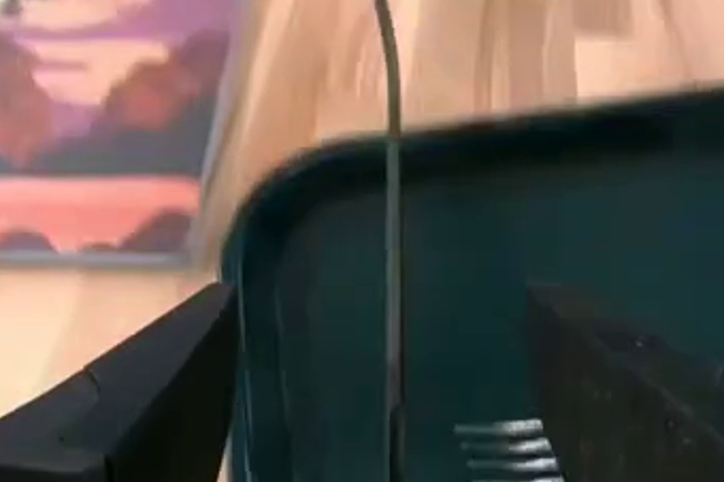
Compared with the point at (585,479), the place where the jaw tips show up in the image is higher.
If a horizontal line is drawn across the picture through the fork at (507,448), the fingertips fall above it.
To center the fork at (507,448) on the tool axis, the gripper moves 5.7 centimetres right and 12.1 centimetres down.
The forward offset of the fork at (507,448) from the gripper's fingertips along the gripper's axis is 11.2 centimetres.
